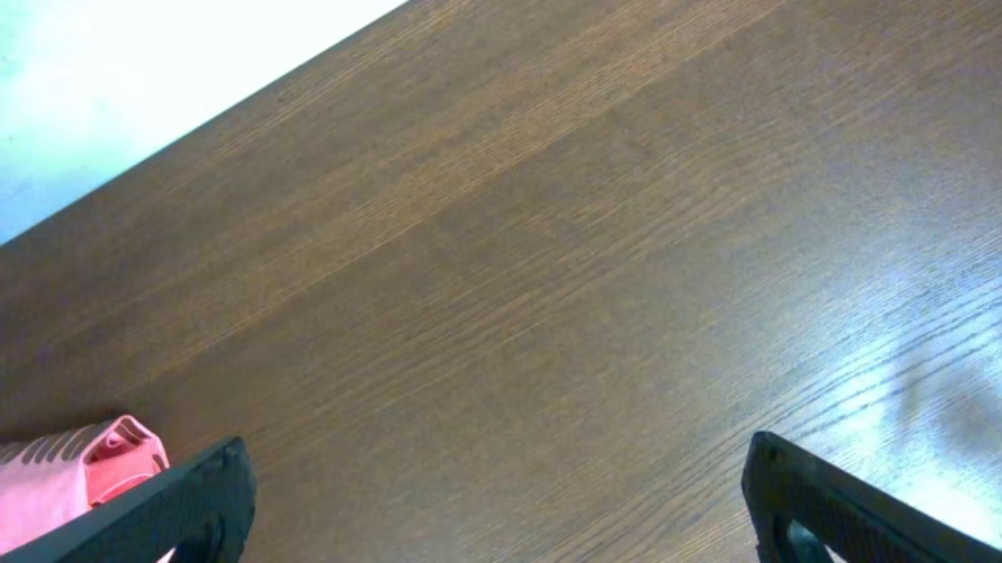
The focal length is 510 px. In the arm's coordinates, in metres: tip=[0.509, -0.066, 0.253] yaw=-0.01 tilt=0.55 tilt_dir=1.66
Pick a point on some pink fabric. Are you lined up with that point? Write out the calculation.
Pink fabric: at (71, 469)
Where the gripper would land: (523, 365)
Offset right in the image: about -0.276 m
Offset up in the image: about -0.065 m
Image right, in the arm's axes = (cos(yaw), sin(yaw)) = (cos(-0.01), sin(-0.01)) = (1.000, -0.010)
Image up, in the arm's axes = (-sin(yaw), cos(yaw)) = (0.010, 1.000)
Move = offset right * image right + offset up * image up = -0.276 * (1.000, -0.010) + (-0.065) * (0.010, 1.000) = (-0.277, -0.062) m
Target = tip + move = (0.509, -0.066) + (-0.277, -0.062) = (0.232, -0.128) m
Length of the move = sqrt((-0.277)^2 + (-0.062)^2) = 0.284 m
Lined up (within 0.02 m)? 0.284 >= 0.02, so no
